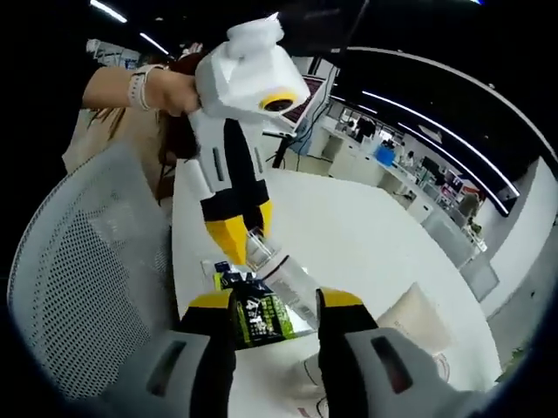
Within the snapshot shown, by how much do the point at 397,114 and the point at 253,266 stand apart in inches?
243.91

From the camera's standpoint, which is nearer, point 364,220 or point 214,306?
point 214,306

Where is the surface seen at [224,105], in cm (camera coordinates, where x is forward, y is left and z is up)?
(10.6, 3.5, 7.0)

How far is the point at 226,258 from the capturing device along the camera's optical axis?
0.915 ft

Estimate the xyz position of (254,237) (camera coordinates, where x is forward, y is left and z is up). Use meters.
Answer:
(0.167, 0.021, -0.026)

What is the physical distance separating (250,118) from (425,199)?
260.5 centimetres

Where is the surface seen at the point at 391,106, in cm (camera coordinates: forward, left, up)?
(409.5, -344.9, 307.7)

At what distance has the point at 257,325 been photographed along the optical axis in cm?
20.3

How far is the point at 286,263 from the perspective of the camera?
0.514ft

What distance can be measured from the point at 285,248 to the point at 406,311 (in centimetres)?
27.1

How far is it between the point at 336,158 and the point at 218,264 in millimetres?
3083

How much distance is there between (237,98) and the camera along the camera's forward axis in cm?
10.3

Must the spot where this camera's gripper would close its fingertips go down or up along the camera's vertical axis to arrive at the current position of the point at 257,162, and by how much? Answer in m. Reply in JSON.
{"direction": "up", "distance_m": 0.100}

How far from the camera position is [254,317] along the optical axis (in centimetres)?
21.0

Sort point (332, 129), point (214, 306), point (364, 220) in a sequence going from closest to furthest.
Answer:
point (214, 306) → point (364, 220) → point (332, 129)

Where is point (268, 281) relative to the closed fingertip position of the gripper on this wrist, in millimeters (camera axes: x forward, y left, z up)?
(25, 18, -9)

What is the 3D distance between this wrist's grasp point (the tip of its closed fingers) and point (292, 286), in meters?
0.022

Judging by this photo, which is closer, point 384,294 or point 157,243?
point 157,243

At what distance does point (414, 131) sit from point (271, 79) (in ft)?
20.630

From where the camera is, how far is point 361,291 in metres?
0.313

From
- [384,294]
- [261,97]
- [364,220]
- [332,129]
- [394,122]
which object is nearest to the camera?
[261,97]

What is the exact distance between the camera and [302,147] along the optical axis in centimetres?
353.8

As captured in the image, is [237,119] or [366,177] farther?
[366,177]

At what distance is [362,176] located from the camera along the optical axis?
254.7cm

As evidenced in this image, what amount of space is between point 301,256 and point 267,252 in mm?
199

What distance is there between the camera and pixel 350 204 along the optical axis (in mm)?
639

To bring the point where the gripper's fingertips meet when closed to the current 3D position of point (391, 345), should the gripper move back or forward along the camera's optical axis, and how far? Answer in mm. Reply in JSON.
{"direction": "back", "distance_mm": 86}
